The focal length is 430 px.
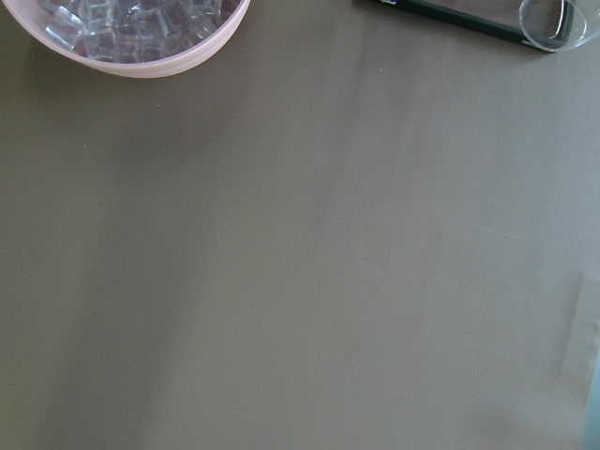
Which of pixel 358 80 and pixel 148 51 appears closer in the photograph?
pixel 148 51

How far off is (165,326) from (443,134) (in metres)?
0.314

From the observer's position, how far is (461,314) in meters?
0.408

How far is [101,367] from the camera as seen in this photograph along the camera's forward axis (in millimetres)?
384

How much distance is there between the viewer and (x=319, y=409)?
39.5 cm

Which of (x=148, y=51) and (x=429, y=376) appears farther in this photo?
(x=429, y=376)

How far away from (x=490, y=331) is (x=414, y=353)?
0.249ft

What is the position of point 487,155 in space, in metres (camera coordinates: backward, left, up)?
(-0.416, -0.179, 0.066)

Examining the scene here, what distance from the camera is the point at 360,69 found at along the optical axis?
41.1cm

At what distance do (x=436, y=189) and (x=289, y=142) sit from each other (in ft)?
0.479

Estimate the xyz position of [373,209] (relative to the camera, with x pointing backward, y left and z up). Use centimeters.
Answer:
(-40.6, -6.8, 1.3)

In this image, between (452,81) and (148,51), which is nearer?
(148,51)

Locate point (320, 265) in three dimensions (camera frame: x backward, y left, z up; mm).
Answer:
(-401, -18, -39)

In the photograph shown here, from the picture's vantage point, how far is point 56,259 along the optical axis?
1.264 feet

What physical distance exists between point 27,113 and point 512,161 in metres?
0.452

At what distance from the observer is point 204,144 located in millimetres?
398

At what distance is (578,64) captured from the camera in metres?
0.426

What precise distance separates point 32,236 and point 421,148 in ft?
1.193

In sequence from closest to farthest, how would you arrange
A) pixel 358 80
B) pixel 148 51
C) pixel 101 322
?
pixel 148 51
pixel 101 322
pixel 358 80

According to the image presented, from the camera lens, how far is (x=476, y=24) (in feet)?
1.362

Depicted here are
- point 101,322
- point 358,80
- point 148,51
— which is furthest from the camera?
point 358,80

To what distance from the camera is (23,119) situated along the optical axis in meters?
0.388

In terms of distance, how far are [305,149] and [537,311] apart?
10.62 inches
